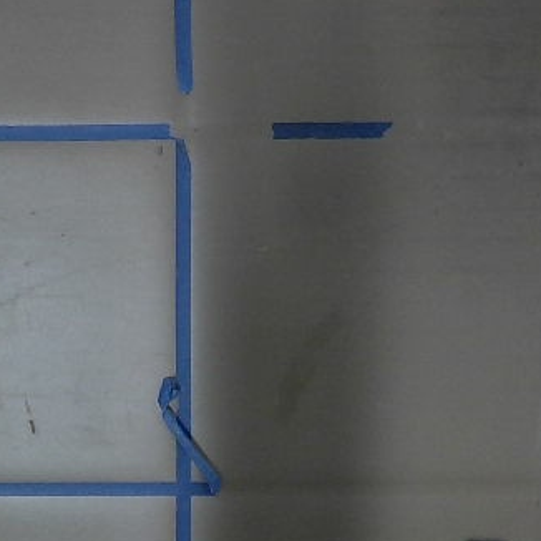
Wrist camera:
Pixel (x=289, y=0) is 0 mm above the table.
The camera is 489 mm above the table.
